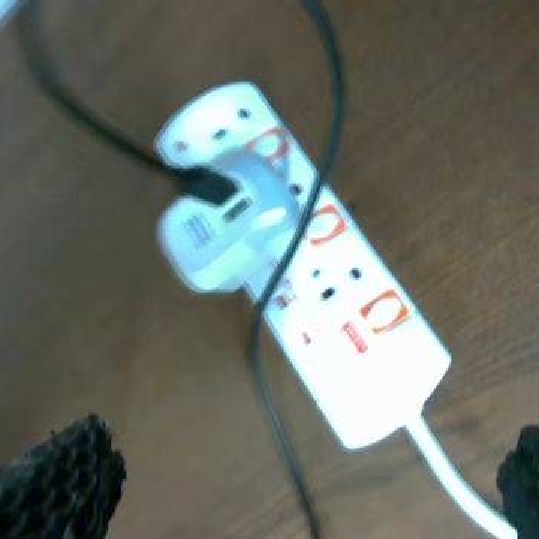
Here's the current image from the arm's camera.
The left/right displacement of the white plug block at pixel (369,357) relative to the tool tip is 0.025 m right.
The scene depth at the white plug block at pixel (369,357) is 0.235 m.
